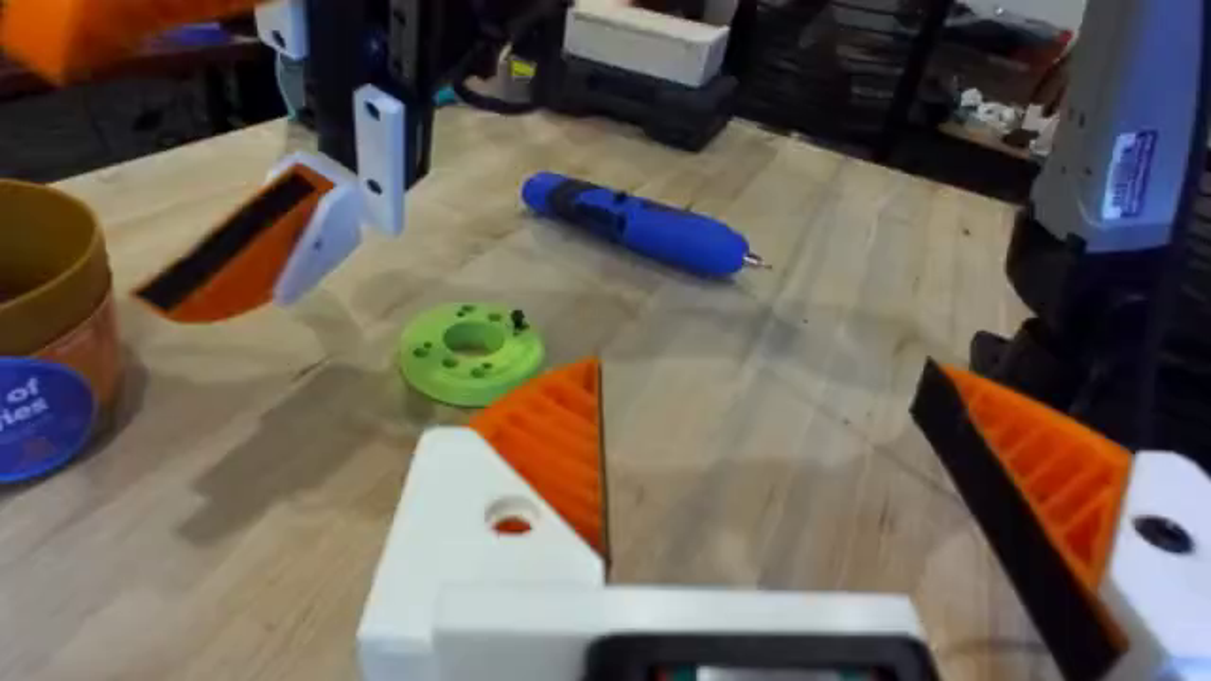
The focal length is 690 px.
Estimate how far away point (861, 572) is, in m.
0.351
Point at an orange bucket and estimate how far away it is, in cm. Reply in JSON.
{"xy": [38, 320], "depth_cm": 28.1}
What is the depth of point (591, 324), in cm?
49.6
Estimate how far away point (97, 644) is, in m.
0.265
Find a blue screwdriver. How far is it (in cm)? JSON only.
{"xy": [634, 216], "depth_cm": 57.5}
